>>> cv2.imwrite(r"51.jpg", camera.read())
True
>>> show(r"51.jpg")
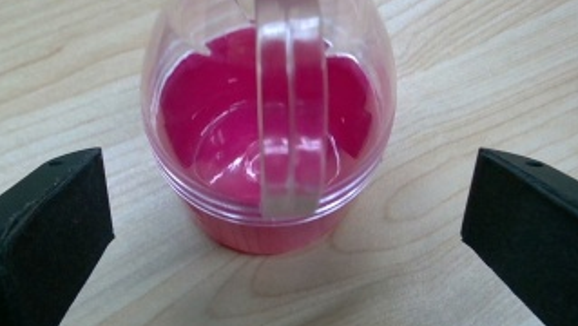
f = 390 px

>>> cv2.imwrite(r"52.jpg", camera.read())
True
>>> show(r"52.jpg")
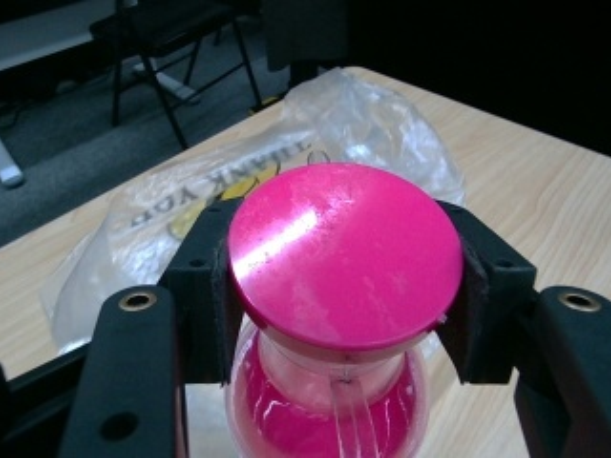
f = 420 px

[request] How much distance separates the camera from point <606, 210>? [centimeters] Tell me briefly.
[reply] 41.7 cm, roughly.
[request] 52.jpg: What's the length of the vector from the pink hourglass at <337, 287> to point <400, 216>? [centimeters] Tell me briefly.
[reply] Around 2.2 cm, point to point.
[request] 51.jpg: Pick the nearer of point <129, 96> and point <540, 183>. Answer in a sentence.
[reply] Point <540, 183> is nearer the lens.
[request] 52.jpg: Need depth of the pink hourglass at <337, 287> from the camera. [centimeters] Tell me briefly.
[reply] About 7.5 cm.
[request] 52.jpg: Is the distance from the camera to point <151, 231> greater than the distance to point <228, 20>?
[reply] Nope
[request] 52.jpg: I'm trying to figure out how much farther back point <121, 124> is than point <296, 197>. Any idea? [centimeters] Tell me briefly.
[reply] Approximately 168.0 cm.
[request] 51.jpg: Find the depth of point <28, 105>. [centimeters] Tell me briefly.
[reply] Roughly 14.8 cm.
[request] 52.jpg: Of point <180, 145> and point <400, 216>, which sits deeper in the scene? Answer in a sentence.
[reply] Point <180, 145> lies farther out.
